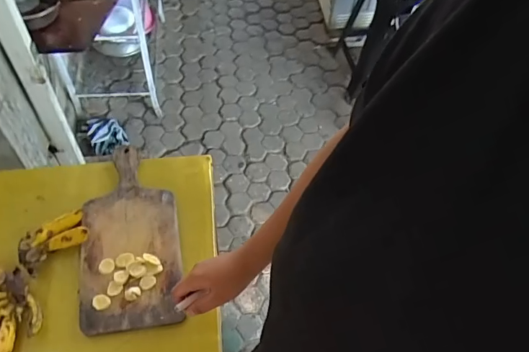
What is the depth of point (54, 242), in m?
0.696
